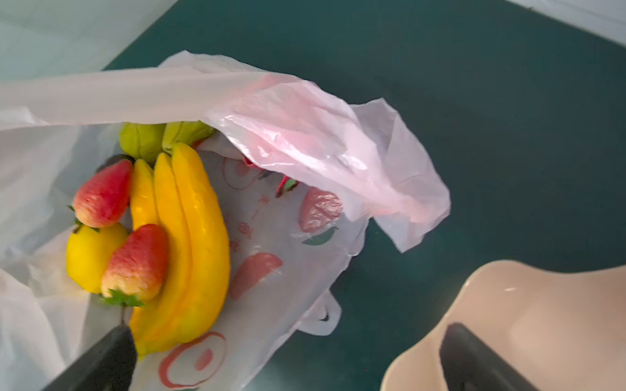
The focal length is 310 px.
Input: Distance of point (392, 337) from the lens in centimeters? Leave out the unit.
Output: 28.9
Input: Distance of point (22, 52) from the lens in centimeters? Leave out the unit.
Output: 48.0
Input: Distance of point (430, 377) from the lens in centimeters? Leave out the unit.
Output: 23.8
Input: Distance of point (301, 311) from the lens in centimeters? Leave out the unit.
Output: 29.4
